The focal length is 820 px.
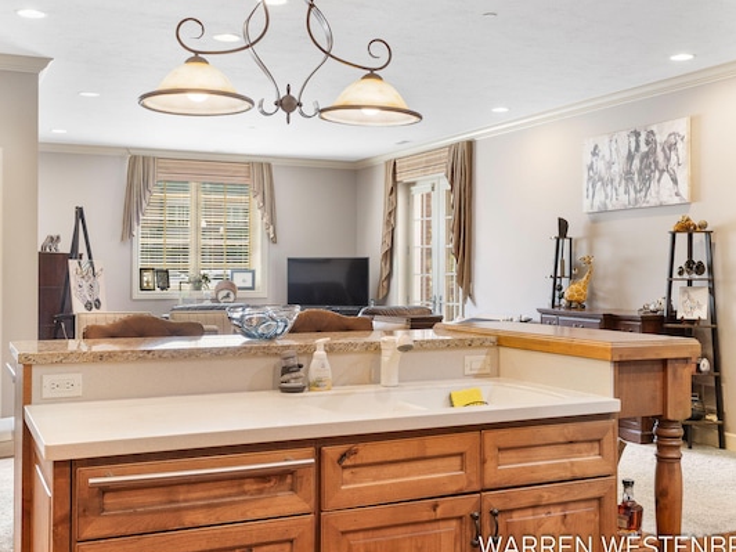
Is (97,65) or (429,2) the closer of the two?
(429,2)

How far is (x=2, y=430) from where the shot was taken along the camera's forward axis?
391 cm

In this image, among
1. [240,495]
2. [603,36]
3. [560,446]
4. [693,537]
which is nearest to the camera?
[240,495]

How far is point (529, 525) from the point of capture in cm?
236

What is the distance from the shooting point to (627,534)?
3378 millimetres

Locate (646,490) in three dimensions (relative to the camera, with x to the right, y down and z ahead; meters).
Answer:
(1.57, 1.21, 4.64)

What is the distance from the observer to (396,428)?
7.20ft

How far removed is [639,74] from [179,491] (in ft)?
16.2

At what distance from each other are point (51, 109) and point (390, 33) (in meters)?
3.84

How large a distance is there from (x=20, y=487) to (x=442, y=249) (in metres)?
6.85

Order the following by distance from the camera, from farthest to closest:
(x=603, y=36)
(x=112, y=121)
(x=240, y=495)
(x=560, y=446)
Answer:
(x=112, y=121) > (x=603, y=36) > (x=560, y=446) > (x=240, y=495)

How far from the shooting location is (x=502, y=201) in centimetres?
789

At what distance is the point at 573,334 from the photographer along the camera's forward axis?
2.93m

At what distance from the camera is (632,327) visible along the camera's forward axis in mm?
5739

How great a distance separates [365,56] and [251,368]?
326cm

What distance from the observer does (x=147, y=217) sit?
32.6 feet

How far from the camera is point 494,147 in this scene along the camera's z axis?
315 inches

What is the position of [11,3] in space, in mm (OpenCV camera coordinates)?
(-1910, -1461, 4381)

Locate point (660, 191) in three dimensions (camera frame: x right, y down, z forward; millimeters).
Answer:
(2155, -622, 6039)

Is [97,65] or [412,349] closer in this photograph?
[412,349]

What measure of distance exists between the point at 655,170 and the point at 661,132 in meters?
0.29

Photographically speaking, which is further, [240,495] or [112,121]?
[112,121]

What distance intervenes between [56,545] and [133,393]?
0.72m
